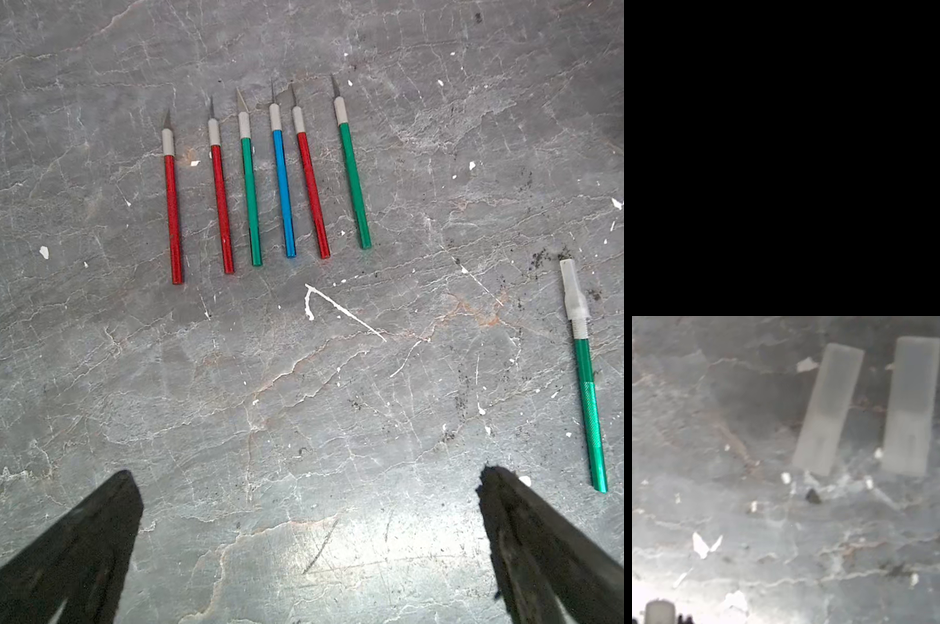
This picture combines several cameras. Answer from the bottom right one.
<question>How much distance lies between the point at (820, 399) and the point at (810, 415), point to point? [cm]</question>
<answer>I get 0.6 cm.</answer>
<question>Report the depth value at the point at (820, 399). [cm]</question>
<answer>Looks like 14.5 cm.</answer>
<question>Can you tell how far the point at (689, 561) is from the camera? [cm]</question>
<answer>It's roughly 16.0 cm from the lens.</answer>
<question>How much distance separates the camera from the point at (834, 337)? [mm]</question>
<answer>Roughly 140 mm from the viewpoint.</answer>
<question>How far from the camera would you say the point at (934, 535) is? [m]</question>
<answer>0.159 m, roughly.</answer>
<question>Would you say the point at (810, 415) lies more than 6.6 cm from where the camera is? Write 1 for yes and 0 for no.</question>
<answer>1</answer>
